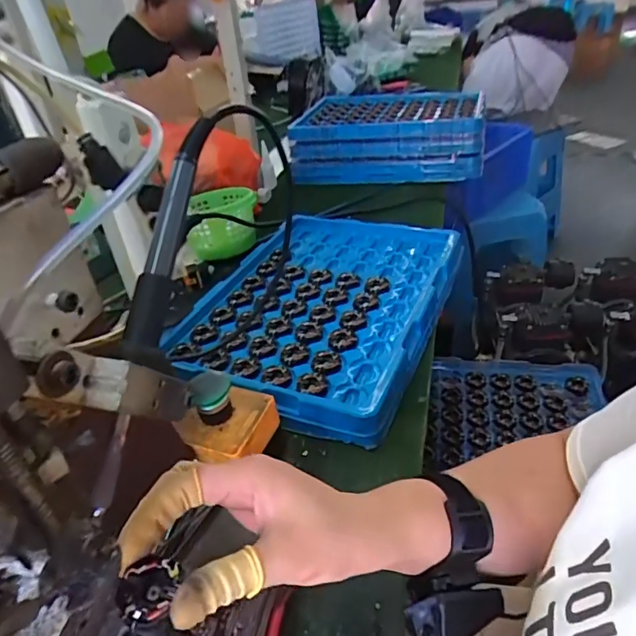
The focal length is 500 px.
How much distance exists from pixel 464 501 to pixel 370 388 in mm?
186

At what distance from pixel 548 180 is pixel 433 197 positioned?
1.343 metres

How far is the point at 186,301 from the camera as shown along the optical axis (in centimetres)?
72.9

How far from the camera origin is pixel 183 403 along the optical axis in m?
0.250

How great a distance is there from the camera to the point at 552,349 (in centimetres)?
93.6

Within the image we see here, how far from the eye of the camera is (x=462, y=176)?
0.927 metres

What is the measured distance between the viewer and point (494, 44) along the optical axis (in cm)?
189.3

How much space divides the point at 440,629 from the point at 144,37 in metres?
2.596

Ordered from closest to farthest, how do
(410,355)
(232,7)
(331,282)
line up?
1. (410,355)
2. (331,282)
3. (232,7)

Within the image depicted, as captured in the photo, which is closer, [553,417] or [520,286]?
[553,417]

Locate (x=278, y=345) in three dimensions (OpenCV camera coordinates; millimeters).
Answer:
(-43, 31, 552)

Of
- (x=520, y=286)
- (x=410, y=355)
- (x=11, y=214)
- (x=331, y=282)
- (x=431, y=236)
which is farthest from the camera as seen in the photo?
(x=520, y=286)

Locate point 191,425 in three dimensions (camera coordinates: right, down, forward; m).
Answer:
(-0.107, 0.091, 0.424)

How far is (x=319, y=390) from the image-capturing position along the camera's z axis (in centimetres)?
49.6

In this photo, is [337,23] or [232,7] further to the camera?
[337,23]

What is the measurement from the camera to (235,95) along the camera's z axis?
92.8 centimetres

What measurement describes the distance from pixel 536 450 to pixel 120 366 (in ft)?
1.038

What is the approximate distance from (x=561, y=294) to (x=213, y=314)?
2.561ft

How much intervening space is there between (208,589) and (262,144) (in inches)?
35.46

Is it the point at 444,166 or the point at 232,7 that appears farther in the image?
the point at 444,166

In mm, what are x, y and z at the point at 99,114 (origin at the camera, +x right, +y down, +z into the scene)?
(-230, -213, 527)

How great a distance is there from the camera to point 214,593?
0.228m

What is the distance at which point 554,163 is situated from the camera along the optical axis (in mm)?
2011
